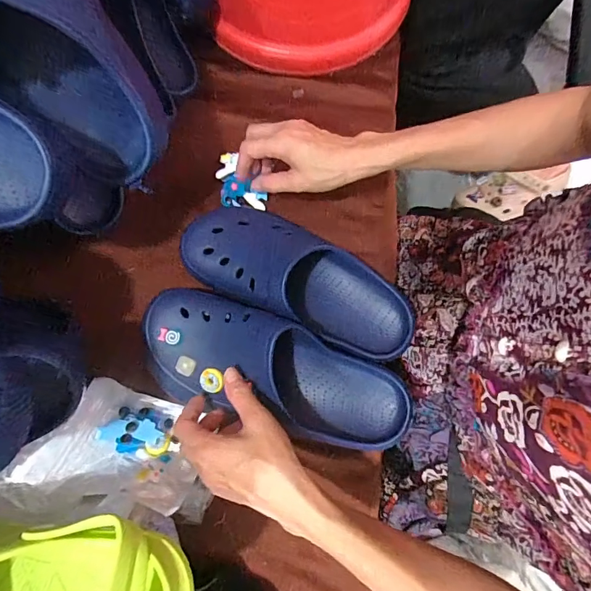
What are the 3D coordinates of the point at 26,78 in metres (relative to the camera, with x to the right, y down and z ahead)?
(-0.221, -0.178, 0.346)

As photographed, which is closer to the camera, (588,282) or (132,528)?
(588,282)

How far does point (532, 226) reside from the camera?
327 millimetres

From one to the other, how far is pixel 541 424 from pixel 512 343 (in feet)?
0.229

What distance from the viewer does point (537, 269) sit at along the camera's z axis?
0.286 metres

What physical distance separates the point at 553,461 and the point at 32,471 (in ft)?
1.363

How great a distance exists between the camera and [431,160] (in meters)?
0.424

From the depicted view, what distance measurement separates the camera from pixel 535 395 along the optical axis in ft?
0.821

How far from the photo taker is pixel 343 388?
17.21 inches

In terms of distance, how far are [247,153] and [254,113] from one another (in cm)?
13.8

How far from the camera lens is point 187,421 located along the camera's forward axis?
0.366 metres

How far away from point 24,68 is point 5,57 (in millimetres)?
14

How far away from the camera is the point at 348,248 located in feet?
1.625

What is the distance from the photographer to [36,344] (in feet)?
1.155

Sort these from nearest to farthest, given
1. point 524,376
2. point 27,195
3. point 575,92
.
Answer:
point 524,376
point 27,195
point 575,92

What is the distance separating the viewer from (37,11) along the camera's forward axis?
0.277 meters

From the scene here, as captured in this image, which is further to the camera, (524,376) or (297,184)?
(297,184)

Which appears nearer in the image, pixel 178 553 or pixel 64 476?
pixel 178 553

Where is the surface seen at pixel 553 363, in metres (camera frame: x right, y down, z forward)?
(0.152, 0.040, 0.248)

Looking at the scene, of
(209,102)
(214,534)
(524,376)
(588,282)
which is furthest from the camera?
(209,102)

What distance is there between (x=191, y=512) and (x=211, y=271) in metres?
0.251

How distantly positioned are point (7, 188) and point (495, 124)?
423 millimetres

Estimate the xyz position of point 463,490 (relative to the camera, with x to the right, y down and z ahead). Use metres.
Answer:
(0.173, 0.201, 0.434)
